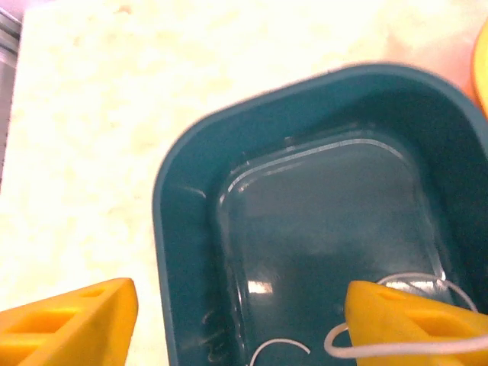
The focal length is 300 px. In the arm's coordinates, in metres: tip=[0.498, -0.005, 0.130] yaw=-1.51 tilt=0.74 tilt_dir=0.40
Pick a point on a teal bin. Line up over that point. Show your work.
Teal bin: pixel (345, 175)
Spot straight below the gripper: (290, 274)
Gap right in the image ≈ 0.039 m
Gap up in the image ≈ 0.063 m
Image right, in the arm's axes = (cos(yaw), sin(yaw)) = (cos(-1.51), sin(-1.51)) = (0.061, -0.998)
Image up, in the arm's axes = (-sin(yaw), cos(yaw)) = (0.998, 0.061)
Move = gap right × image right + gap up × image up = 0.039 × (0.061, -0.998) + 0.063 × (0.998, 0.061) = (0.065, -0.035) m
New position = tip + move = (0.498, -0.005) + (0.065, -0.035) = (0.563, -0.040) m
Length of the move = √(0.065² + (-0.035)²) = 0.074 m
Lined up before moving (within 0.02 m)? 0.074 ≥ 0.02, so no
